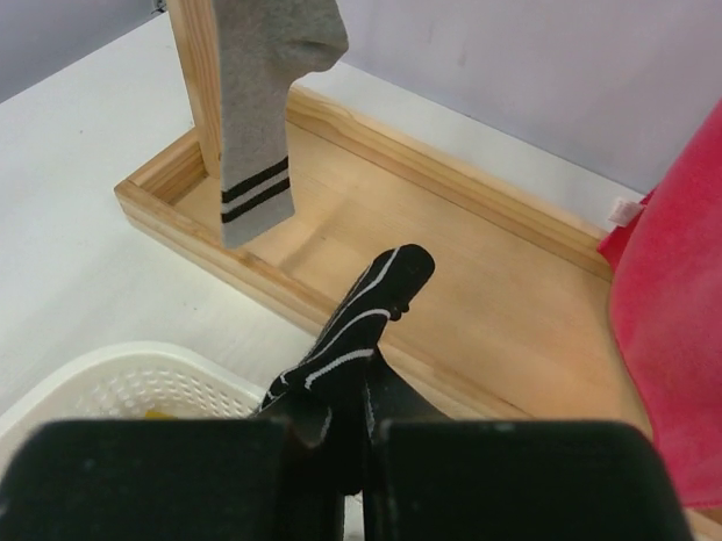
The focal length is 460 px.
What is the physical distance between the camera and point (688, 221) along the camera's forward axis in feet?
1.10

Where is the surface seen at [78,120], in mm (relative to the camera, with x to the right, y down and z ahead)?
(-331, -176, 526)

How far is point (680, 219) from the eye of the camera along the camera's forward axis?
342 millimetres

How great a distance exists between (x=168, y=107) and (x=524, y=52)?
0.44 m

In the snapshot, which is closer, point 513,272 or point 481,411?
point 481,411

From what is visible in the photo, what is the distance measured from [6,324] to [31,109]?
0.942ft

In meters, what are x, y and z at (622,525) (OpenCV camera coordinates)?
(0.017, 0.017, 0.030)

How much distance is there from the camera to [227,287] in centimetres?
42.8

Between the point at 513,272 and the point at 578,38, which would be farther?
the point at 578,38

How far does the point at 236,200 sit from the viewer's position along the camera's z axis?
0.32 m

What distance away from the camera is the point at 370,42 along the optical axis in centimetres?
63.1

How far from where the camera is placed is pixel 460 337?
16.58 inches

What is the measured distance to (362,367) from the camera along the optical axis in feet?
0.35

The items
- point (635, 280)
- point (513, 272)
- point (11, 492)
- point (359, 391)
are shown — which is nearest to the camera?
point (11, 492)

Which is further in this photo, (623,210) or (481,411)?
(623,210)

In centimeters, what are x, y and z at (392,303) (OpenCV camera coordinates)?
(0.9, 1.0, 13.2)

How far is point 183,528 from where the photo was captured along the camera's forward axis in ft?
0.10

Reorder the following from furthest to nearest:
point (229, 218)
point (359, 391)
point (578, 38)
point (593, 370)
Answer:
point (578, 38) → point (593, 370) → point (229, 218) → point (359, 391)

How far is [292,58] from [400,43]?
38.6cm

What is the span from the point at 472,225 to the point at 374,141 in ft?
0.47

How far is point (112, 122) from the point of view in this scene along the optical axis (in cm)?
53.0

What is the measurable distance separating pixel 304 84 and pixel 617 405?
1.722 feet

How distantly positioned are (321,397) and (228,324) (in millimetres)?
338
